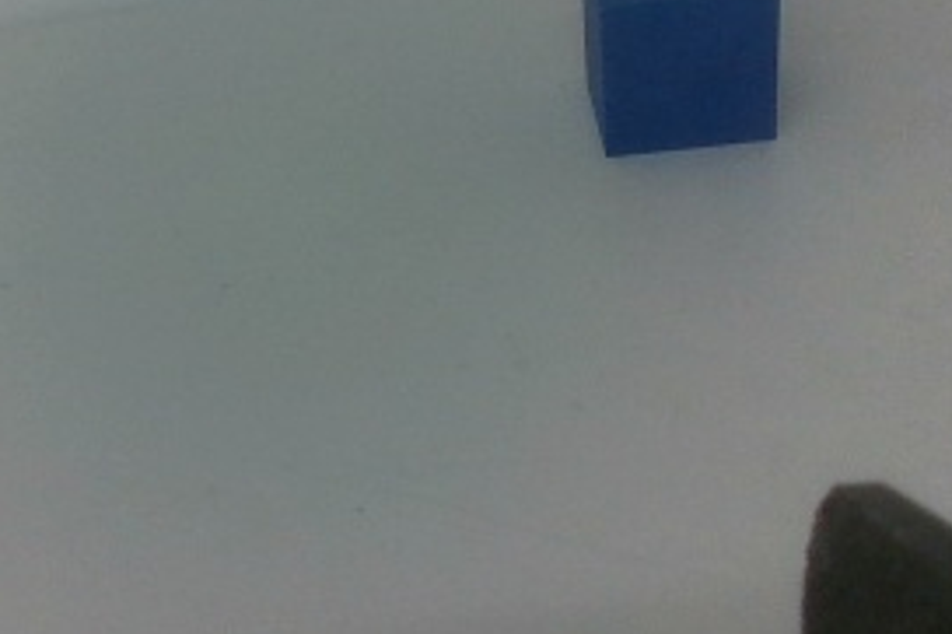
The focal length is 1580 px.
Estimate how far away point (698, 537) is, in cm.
34.5
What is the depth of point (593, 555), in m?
0.345
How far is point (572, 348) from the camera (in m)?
0.406
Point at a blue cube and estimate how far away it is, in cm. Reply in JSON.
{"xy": [684, 36], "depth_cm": 44.6}
